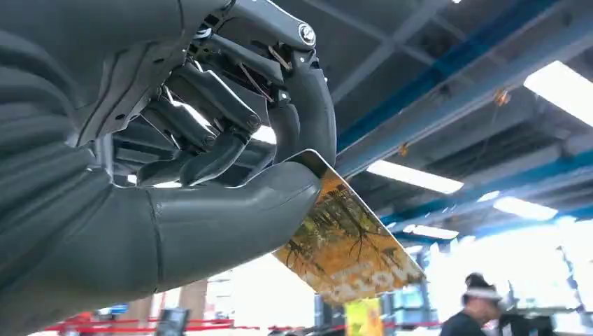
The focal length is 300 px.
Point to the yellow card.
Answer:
(343, 245)

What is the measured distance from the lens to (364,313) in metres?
0.49
